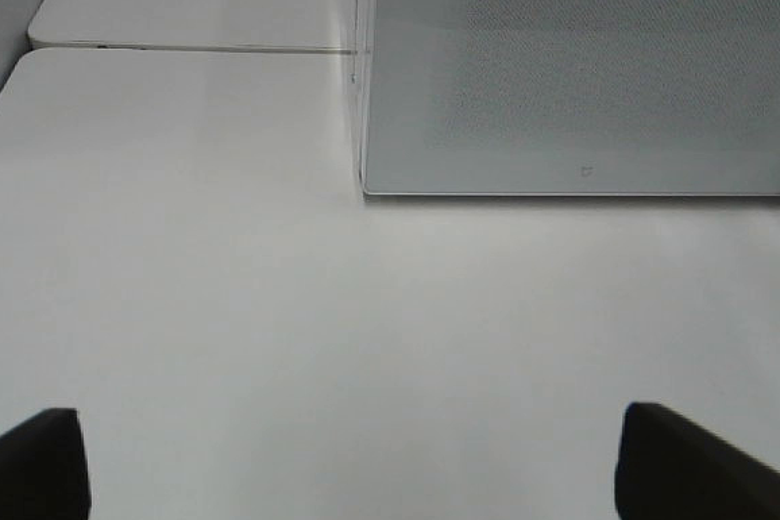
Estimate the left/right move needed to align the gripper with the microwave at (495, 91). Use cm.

right by 9.9 centimetres

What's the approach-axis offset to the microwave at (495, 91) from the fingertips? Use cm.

36.5 centimetres

